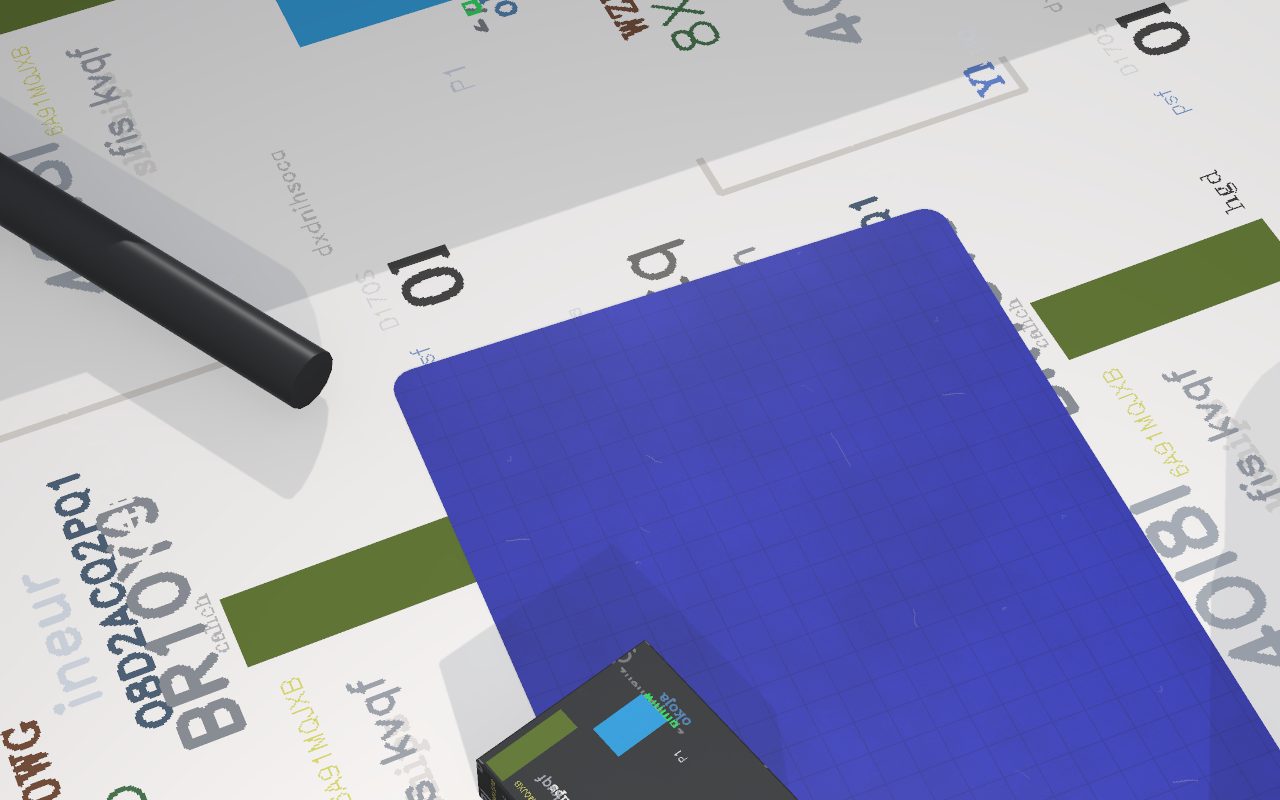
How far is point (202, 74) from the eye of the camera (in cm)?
106.5

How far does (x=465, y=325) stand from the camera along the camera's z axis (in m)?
0.988

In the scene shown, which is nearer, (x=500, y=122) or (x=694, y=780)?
(x=694, y=780)

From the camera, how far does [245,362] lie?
953 mm

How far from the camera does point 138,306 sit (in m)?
0.974

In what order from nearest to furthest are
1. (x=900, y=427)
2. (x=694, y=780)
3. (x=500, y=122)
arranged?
(x=694, y=780)
(x=900, y=427)
(x=500, y=122)

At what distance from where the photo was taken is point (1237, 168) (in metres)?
1.042

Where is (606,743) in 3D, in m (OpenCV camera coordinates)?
(-0.011, 0.116, 0.849)

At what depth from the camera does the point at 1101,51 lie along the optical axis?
1080 millimetres

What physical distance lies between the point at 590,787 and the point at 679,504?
0.453 ft

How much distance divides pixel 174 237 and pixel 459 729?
0.254 m

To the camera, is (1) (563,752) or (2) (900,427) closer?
(1) (563,752)

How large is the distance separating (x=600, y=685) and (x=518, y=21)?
13.59 inches

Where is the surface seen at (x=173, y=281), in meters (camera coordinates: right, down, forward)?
(-0.179, -0.045, 0.967)

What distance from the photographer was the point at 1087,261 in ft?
3.320

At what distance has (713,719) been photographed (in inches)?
33.68

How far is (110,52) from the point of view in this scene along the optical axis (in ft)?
3.517

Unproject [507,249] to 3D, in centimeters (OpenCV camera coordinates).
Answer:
(-5.3, -6.0, 101.1)

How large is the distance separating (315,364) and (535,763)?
0.193 metres

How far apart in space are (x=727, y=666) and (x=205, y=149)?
1.055ft

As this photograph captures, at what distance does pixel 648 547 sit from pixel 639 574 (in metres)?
0.012

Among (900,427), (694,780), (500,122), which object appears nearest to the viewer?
(694,780)
